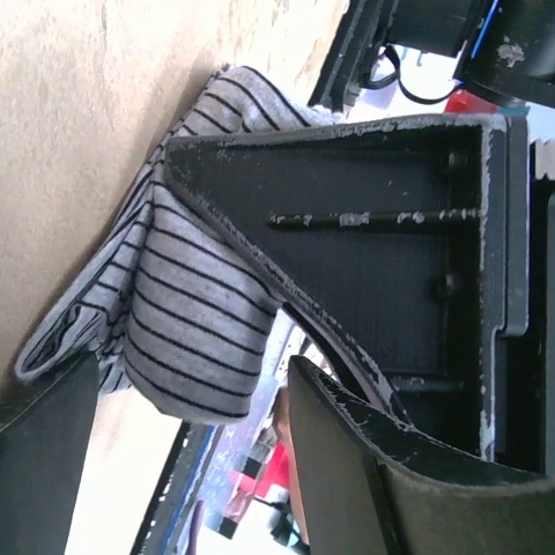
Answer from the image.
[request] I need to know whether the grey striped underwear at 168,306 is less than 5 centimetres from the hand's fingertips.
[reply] Yes.
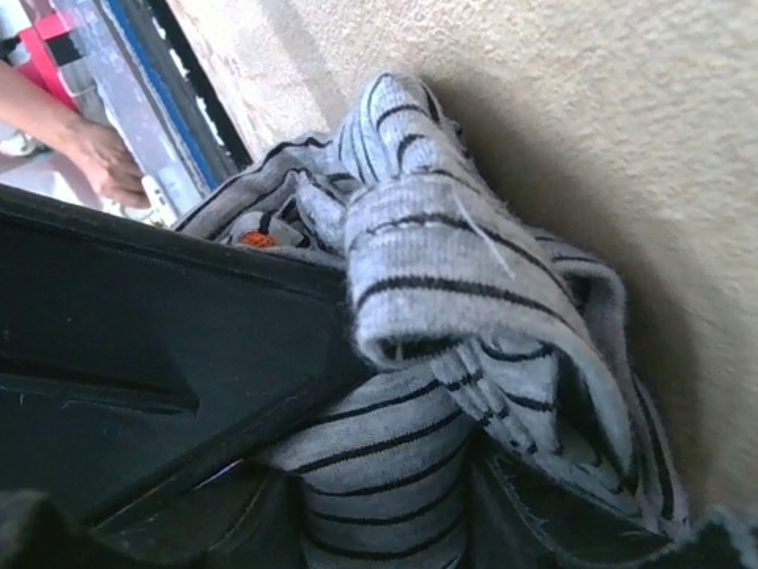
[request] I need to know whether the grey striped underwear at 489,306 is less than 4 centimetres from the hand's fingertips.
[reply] No.
